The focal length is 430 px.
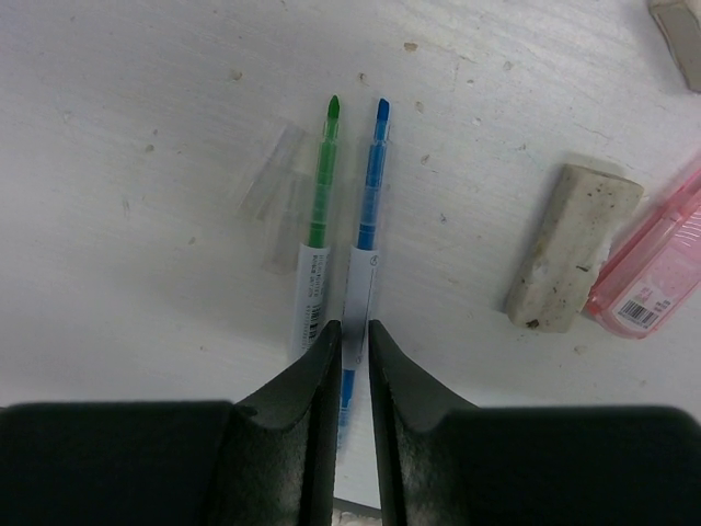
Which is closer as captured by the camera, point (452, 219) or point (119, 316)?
point (452, 219)

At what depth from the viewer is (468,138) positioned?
0.129 m

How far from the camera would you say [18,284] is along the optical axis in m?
0.156

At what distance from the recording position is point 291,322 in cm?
15.8

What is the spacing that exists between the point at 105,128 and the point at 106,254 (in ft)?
0.143

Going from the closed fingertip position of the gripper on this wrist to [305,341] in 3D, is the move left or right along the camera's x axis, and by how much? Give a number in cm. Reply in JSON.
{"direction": "left", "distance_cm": 1.8}

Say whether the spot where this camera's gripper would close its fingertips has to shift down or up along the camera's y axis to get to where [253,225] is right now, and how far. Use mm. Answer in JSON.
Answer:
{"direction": "up", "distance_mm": 33}

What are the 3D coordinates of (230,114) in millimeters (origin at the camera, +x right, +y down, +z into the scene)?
(-38, -46, 128)

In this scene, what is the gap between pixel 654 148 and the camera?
0.421 feet

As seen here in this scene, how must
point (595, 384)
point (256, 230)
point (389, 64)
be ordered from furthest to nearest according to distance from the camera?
point (595, 384) → point (256, 230) → point (389, 64)

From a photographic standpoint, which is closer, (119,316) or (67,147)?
(67,147)

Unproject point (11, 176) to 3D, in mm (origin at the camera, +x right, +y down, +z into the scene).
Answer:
(-113, -30, 138)

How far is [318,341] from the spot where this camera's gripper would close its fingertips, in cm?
3.0

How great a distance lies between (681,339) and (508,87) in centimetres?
11.5

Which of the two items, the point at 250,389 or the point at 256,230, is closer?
the point at 256,230

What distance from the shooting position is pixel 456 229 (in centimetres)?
14.2

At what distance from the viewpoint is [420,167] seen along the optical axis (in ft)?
0.437

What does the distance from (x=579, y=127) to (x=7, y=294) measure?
8.07 inches

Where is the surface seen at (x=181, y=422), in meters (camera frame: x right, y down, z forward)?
(-0.014, 0.012, 0.033)

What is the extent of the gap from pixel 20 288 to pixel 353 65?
143mm

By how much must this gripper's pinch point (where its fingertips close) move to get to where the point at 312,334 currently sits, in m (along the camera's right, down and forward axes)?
(-0.015, 0.006, 0.007)

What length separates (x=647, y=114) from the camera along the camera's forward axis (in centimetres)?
12.4

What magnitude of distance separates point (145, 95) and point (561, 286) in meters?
0.141

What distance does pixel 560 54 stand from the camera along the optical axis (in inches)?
4.66

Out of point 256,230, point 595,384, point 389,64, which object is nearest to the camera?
point 389,64

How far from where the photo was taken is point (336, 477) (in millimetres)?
194

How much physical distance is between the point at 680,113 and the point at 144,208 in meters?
0.168
